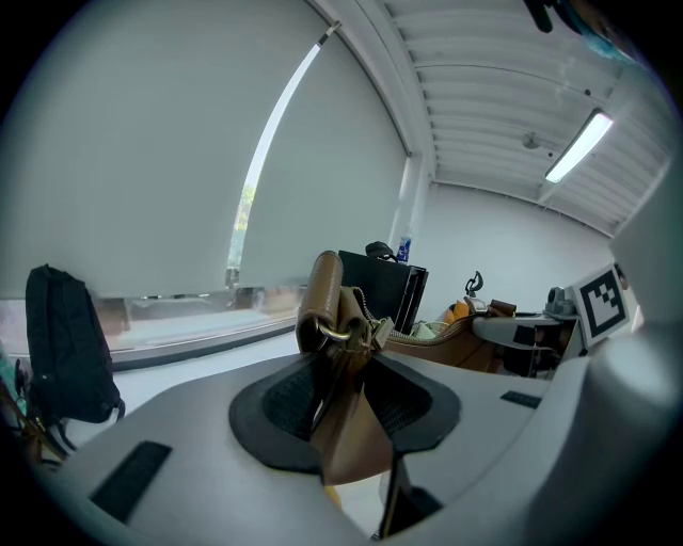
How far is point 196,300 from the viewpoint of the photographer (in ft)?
2.103

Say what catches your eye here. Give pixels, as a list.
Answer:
- metal ring [331,333]

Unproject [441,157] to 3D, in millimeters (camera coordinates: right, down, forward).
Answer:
(1587, -1807, 1986)

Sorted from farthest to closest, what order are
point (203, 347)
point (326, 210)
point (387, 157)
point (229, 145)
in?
point (387, 157)
point (326, 210)
point (203, 347)
point (229, 145)

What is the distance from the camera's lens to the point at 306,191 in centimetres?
80.4

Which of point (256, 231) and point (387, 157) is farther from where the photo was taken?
point (387, 157)

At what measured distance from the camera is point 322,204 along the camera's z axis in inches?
36.50

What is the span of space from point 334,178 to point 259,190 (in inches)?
20.17

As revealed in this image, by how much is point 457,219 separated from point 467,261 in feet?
2.419

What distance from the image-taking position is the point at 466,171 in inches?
79.70

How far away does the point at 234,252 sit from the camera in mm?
622

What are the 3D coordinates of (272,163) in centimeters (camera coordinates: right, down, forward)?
(-30.2, -47.9, 60.6)

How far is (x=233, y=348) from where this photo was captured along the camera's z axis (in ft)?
2.455

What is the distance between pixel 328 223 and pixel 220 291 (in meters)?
0.727

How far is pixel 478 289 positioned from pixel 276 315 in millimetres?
1715

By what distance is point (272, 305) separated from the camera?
3.939 ft

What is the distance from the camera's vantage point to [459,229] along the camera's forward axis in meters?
2.290
